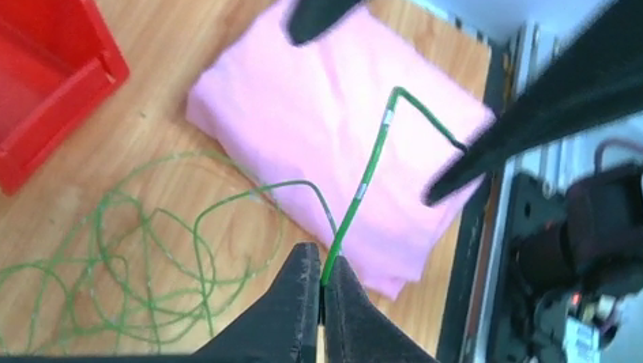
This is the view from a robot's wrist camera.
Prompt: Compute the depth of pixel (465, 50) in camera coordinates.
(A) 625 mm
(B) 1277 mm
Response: A

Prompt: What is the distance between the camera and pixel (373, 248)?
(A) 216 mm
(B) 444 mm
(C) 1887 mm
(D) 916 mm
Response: B

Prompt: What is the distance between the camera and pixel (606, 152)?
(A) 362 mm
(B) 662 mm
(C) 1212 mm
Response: B

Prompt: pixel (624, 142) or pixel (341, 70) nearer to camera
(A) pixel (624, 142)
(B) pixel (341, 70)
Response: B

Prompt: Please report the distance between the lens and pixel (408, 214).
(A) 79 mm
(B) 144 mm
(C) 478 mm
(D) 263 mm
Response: C

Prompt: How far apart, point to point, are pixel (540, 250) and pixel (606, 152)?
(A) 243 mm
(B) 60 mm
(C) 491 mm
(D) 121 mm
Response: A

